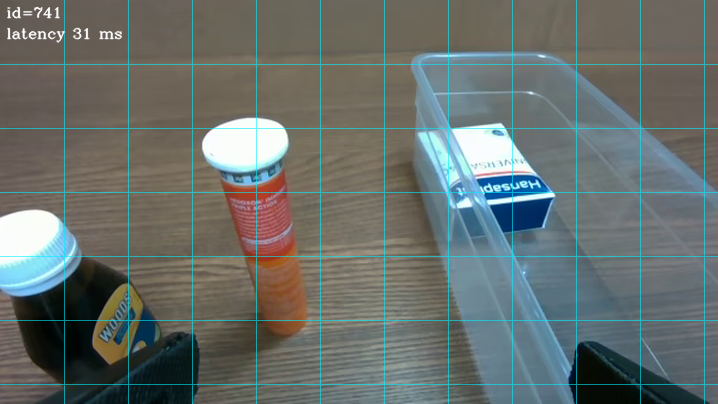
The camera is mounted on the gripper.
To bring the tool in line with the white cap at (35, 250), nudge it left.
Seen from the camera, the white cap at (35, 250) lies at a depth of 144 mm.
